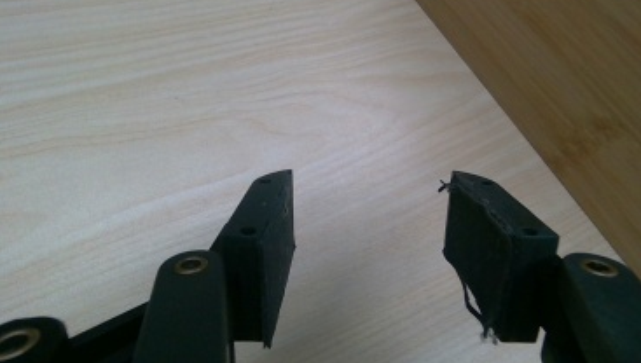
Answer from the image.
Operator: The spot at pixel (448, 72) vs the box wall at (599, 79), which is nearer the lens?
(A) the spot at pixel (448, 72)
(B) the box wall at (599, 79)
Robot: B
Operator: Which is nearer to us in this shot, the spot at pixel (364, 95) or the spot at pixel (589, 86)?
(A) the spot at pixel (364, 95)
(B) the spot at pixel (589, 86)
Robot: B
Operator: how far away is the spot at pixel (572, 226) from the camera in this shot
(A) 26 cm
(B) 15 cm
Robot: B
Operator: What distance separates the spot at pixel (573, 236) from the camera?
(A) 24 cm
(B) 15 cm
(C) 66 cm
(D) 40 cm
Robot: B
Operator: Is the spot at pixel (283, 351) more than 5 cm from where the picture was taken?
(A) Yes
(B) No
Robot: A
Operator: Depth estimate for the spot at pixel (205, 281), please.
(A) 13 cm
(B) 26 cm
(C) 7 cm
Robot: C
